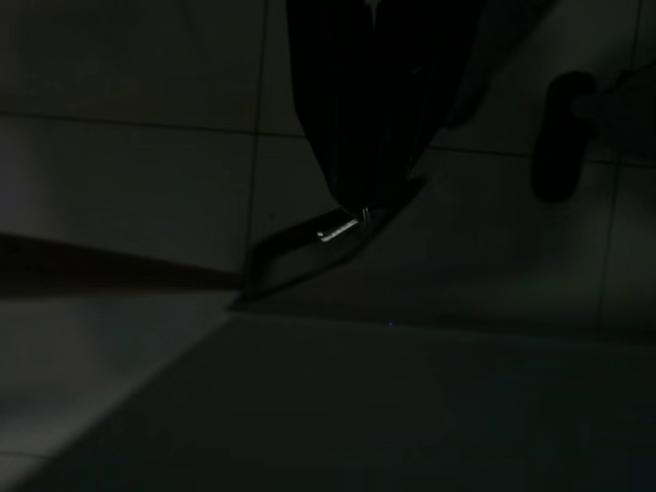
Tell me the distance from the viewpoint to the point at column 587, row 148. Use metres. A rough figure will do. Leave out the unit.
0.62
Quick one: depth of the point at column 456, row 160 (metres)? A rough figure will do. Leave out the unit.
0.64
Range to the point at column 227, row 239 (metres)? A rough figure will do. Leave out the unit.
0.67
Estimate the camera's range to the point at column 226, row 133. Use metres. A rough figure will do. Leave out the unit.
0.67
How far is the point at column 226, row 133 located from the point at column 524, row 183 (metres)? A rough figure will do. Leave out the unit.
0.49
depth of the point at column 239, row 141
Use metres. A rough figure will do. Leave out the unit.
0.66
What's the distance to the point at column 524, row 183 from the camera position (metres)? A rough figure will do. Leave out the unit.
0.64
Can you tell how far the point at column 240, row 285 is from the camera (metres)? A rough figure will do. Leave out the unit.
0.66
